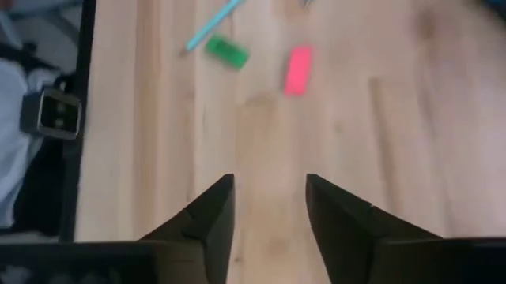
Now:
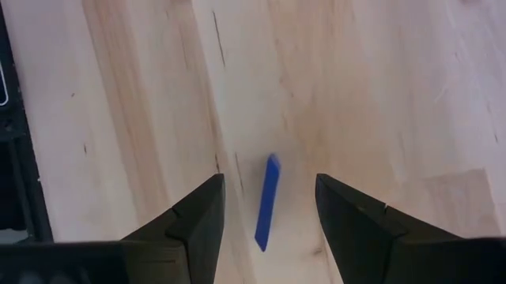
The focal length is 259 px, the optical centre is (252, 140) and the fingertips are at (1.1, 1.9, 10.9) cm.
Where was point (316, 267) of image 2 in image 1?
[235, 270]
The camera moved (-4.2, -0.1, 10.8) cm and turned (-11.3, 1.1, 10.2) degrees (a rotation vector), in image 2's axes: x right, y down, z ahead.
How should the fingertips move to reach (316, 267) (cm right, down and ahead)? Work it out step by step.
Same point in image 1: (235, 270)
Lens distortion: small
With the camera's turn undone = (235, 270) rotated by (11.3, -1.1, -10.2) degrees = (249, 213)
Disparity in x = 249 − 316 = -67 px
Pixels from centre = 249 − 252 = -3 px
Depth = (focal length × move right − pixels from centre × move ahead) / disparity = (259 × (-4.2) − (-3) × 10.8) / (-67) = (-1087.8 − (-32.4)) / (-67) = -1055.4 / (-67) = 15.8 cm
Right of the camera = (x − centre x) × depth / focal length = (316 − 252) × 15.8 / 259 = 3.9 cm
Down from the camera = (y − centre y) × depth / focal length = (267 − 140) × 15.8 / 259 = 7.7 cm
Offset = (right, down, depth) − fingertips = (3.9, 7.7, 15.8) − (1.1, 1.9, 10.9) = (2.8, 5.8, 4.9) cm
Is that point where the fingertips would close? no
